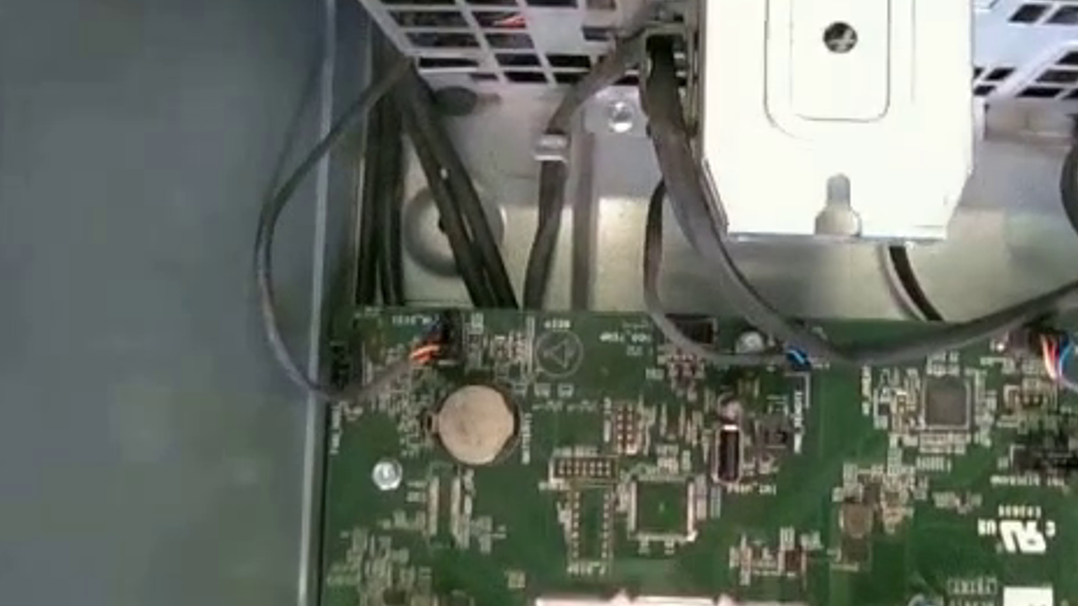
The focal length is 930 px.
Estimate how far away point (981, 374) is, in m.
0.24
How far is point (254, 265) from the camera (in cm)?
20.2
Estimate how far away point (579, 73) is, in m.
0.24
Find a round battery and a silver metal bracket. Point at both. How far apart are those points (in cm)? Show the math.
Round battery: at (475, 426), depth ≈ 23.7 cm
Silver metal bracket: at (837, 15), depth ≈ 16.5 cm
Offset in the image plane ≈ 11.3 cm
Depth offset = 23.7 − 16.5 = 7.2 cm
Distance = √(offset in the image plane² + depth offset²) = √(11.3² + 7.2²) = 13.4 cm
